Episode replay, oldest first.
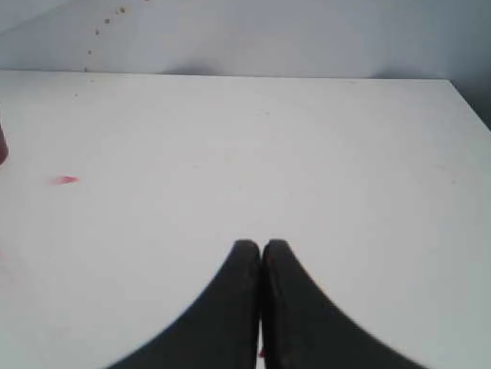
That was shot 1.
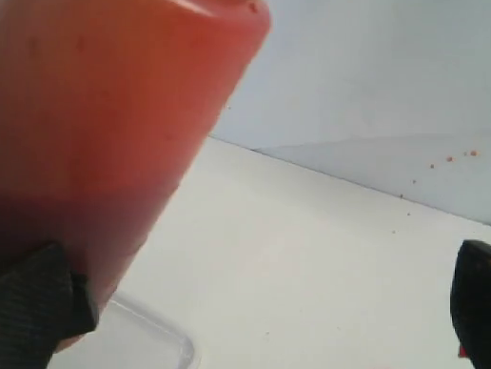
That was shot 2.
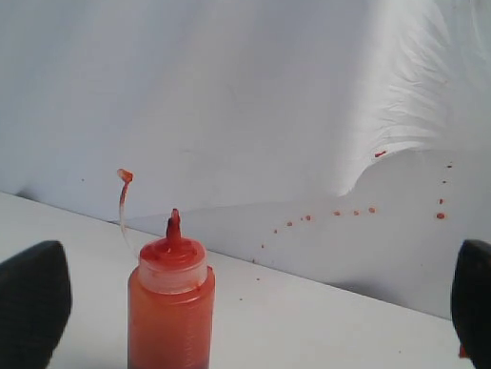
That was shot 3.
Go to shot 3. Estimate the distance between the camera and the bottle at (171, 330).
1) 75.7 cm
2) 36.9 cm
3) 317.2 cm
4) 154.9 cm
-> 2
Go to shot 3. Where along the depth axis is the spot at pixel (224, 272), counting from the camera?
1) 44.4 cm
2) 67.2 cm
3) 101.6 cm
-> 2
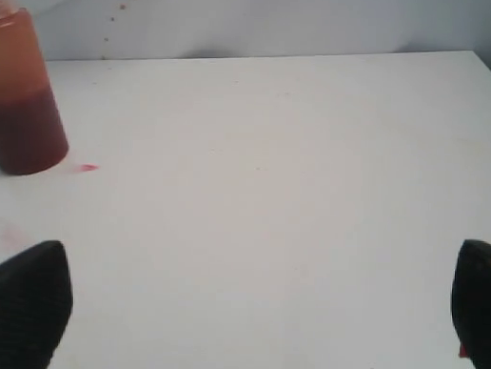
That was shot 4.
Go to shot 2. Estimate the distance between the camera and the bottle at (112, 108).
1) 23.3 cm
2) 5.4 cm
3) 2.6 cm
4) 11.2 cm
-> 4
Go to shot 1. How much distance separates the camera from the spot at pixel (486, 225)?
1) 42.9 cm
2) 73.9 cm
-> 1
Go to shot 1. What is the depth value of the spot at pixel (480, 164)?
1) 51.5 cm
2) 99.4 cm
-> 1
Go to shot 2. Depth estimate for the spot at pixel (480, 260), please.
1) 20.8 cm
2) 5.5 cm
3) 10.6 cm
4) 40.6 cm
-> 3
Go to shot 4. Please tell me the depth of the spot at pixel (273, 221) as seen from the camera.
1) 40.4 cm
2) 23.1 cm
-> 1
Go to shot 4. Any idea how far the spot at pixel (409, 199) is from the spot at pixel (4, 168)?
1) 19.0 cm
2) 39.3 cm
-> 2
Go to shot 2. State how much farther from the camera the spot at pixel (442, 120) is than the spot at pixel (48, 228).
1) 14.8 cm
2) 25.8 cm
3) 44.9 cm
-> 3
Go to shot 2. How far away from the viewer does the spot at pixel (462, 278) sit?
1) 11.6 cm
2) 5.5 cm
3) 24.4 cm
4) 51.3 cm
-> 1
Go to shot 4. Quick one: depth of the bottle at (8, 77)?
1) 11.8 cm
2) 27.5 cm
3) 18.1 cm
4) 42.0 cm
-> 4
